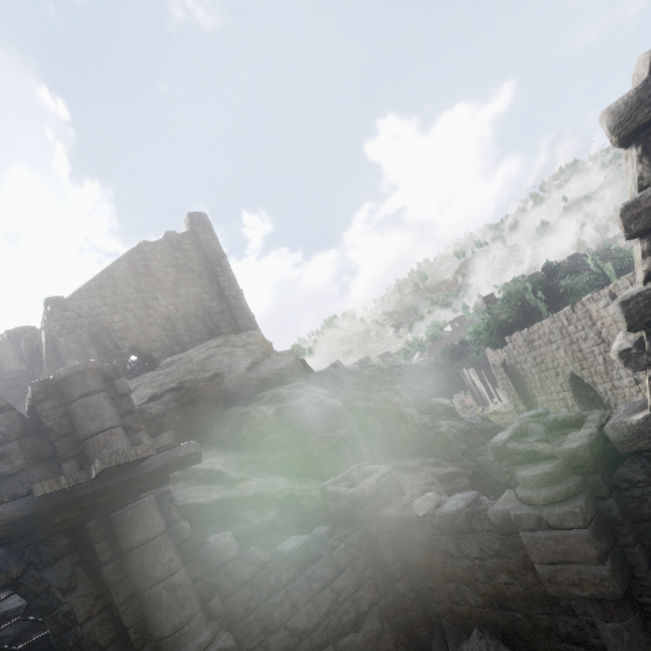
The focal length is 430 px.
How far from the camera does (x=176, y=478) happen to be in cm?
1133

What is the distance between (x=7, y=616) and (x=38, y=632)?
599 mm

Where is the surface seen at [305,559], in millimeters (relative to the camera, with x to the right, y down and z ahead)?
(-379, 4592, 8220)

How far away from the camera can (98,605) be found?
6274 mm

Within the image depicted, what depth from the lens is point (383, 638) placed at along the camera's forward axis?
803cm

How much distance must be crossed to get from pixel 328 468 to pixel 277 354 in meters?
7.00

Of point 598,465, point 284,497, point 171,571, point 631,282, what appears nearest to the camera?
point 598,465

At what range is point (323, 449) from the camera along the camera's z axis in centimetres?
1411

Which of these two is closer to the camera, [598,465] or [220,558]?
[598,465]

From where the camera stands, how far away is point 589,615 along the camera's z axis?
5828mm

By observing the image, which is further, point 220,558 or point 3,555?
point 220,558

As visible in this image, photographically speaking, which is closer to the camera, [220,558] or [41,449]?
[41,449]

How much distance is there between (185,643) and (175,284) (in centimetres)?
2135

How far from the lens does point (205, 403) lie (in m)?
15.1

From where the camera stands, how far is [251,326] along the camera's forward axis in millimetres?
26819

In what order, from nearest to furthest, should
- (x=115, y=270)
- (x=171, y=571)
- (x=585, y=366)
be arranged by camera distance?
(x=171, y=571), (x=585, y=366), (x=115, y=270)

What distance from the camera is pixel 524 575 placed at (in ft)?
22.4

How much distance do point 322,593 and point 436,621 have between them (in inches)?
103

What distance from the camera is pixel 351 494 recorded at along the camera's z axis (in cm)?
925

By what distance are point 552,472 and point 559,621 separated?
3.01m

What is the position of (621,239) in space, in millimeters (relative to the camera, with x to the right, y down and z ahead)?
(34557, -9881, 50091)

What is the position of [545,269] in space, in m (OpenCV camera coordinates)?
(16.30, -4.06, 31.81)

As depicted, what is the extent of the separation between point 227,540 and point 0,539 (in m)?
4.39
